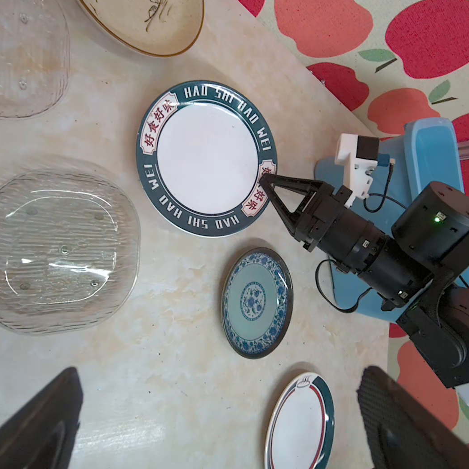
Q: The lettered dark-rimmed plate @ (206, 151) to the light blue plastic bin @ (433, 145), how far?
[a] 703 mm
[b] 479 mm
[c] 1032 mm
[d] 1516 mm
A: [b] 479 mm
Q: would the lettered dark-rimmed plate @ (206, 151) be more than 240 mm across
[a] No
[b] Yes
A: [a] No
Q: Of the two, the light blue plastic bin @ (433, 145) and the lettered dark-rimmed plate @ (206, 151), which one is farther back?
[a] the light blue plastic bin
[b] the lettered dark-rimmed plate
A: [a] the light blue plastic bin
